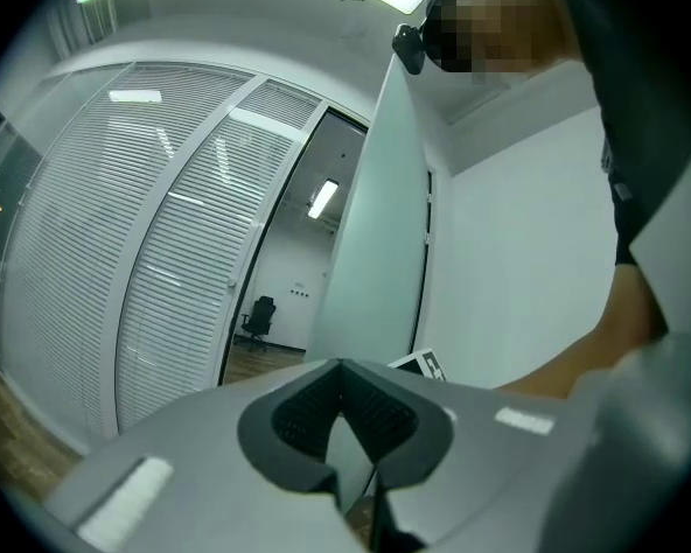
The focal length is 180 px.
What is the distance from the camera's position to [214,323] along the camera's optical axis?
1.588 ft

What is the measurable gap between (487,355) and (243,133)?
151.9 centimetres

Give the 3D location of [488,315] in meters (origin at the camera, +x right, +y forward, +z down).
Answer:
(0.715, 0.735, 0.198)

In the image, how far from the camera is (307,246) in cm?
406.1

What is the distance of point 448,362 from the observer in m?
0.83

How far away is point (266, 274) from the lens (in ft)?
11.73

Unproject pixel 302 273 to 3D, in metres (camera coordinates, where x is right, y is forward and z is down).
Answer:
(-0.972, 3.945, -0.066)

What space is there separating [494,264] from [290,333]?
3732mm

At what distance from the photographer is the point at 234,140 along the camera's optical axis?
0.56 metres

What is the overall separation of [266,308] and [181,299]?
3.03 meters

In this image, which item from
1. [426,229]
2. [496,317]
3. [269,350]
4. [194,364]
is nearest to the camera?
[194,364]

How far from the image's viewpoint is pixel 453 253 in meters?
1.03

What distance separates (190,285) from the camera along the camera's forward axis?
1.551ft

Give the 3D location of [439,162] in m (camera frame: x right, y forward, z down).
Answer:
(0.742, 1.147, -0.892)

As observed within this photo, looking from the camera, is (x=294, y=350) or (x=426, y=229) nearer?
(x=426, y=229)

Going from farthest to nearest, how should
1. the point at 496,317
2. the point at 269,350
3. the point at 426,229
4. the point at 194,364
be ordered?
1. the point at 269,350
2. the point at 426,229
3. the point at 496,317
4. the point at 194,364

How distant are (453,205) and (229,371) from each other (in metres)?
2.87

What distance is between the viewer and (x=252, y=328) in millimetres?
3025

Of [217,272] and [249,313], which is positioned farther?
[249,313]

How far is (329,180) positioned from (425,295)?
77.35 inches

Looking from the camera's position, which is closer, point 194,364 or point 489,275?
point 194,364

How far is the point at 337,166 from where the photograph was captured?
264.2 centimetres

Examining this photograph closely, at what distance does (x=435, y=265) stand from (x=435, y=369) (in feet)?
2.88
